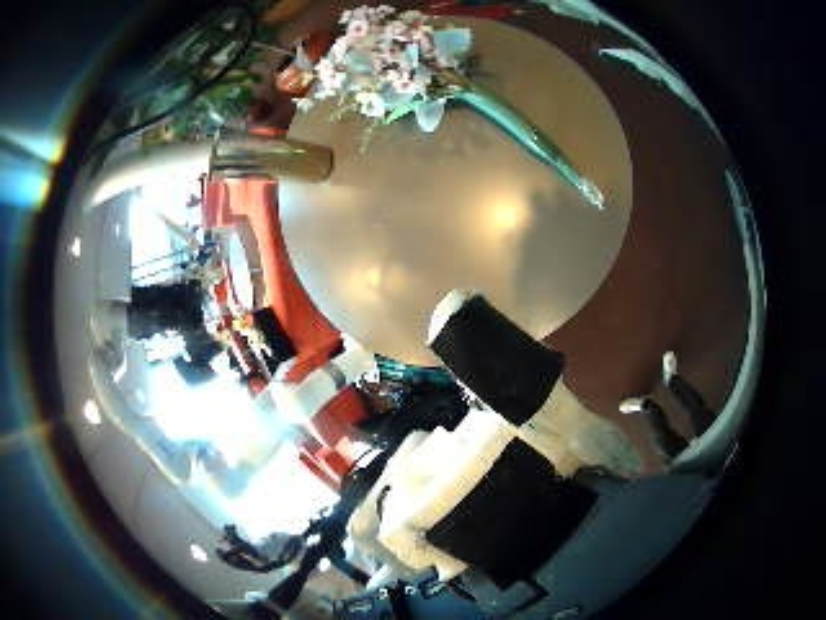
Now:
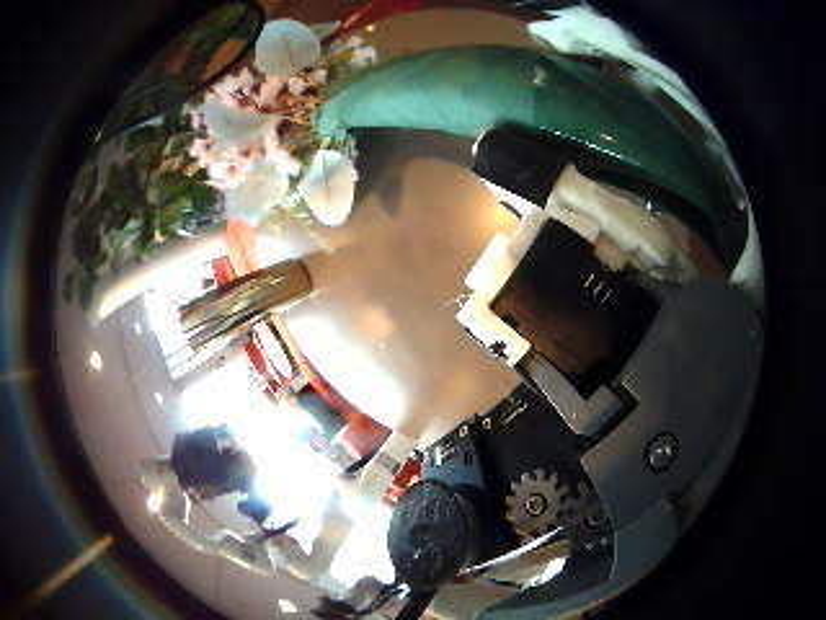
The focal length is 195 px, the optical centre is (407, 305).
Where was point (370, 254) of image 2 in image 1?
[398, 147]
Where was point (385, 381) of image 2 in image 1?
[365, 267]
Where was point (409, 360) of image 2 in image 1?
[397, 240]
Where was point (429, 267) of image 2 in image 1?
[441, 160]
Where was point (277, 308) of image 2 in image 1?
[295, 176]
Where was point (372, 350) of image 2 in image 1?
[365, 232]
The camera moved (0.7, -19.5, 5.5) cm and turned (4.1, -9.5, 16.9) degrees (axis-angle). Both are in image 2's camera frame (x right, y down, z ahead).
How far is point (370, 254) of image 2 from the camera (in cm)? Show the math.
Match in image 1: (398, 147)
Lens distortion: too large to triangulate
Estimated depth ≈ 28.3 cm
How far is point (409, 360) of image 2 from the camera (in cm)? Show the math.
Match in image 1: (397, 240)
Lens distortion: small
With the camera's turn undone = (397, 240) rotated by (-4.1, 9.5, -16.9) degrees = (413, 256)
Parallax in y = 256 - 360 = -104 px
Pixels from centre = 256 - 305 = -49 px
Depth = (focal length × move down - pixels from centre × move ahead) / parallax = (195 × (-19.5) - (-49) × 5.5) / (-104) = (-3802.5 - (-269.5)) / (-104) = -3533 / (-104) = 34.0 cm
